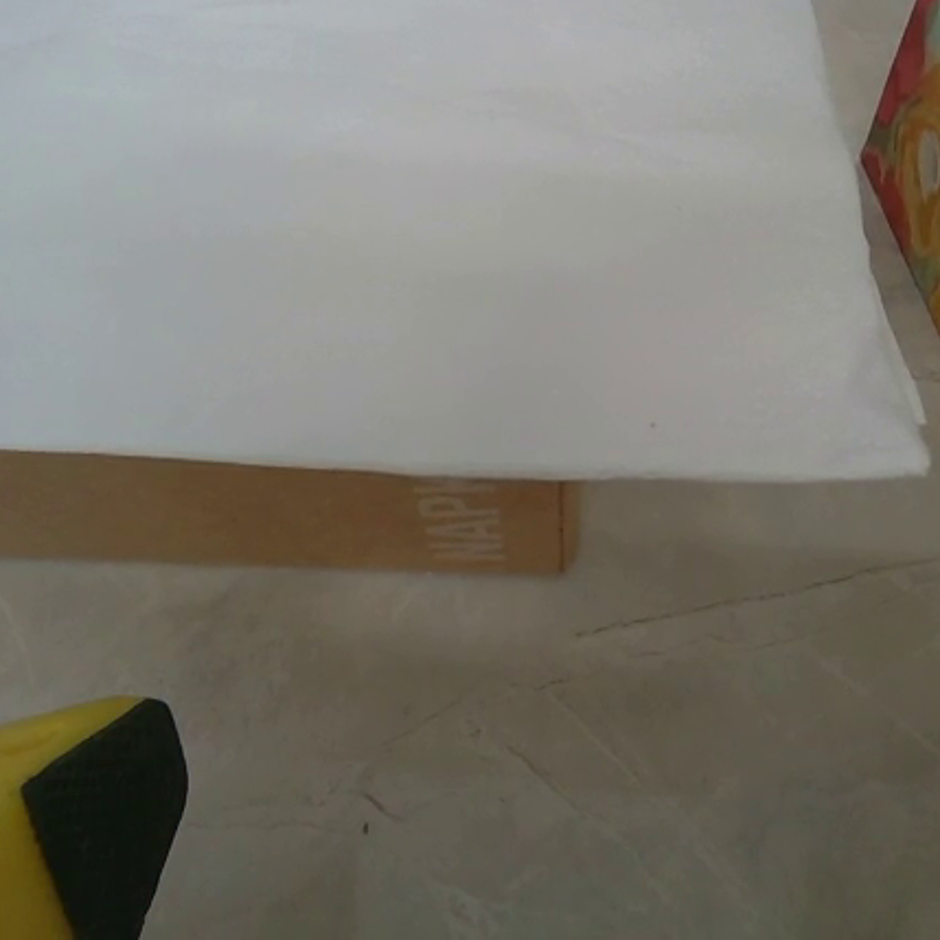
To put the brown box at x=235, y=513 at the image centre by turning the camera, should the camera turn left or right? left
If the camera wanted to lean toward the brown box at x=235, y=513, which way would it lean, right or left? left
